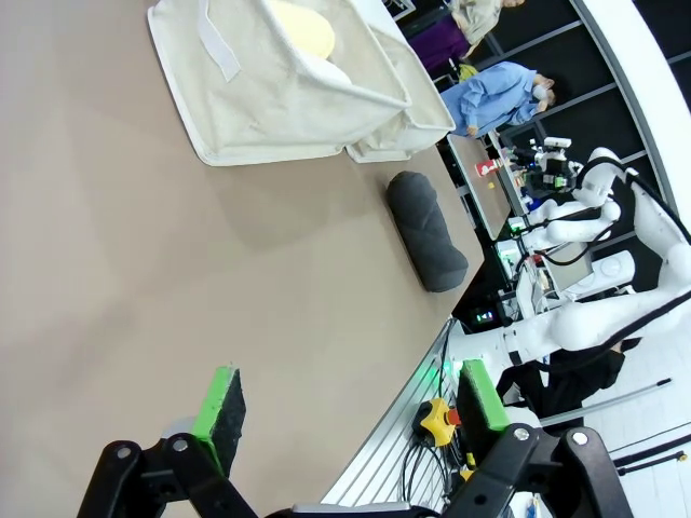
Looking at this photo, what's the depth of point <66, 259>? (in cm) Approximately 21.3 centimetres
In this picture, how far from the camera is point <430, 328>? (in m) Approximately 0.625 metres
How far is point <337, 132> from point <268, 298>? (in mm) Approximately 219 millimetres
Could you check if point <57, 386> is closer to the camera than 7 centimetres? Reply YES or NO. NO
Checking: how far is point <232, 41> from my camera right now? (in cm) Approximately 29.3 centimetres
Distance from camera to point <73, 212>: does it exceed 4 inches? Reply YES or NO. YES
